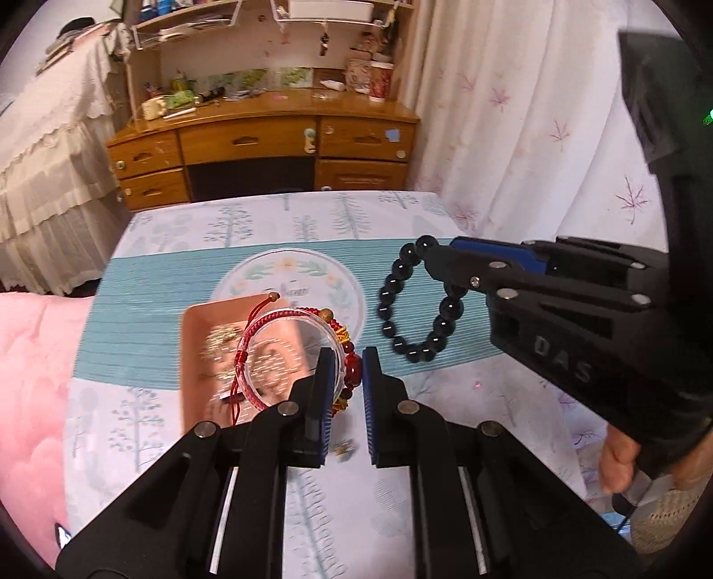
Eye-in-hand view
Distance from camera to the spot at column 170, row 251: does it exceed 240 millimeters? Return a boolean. True
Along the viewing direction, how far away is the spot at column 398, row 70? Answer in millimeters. Around 1023 millimeters
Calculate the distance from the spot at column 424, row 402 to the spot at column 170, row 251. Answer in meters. Around 0.495 meters
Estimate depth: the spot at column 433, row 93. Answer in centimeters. Around 80.5 centimeters
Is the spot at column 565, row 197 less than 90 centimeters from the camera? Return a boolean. True
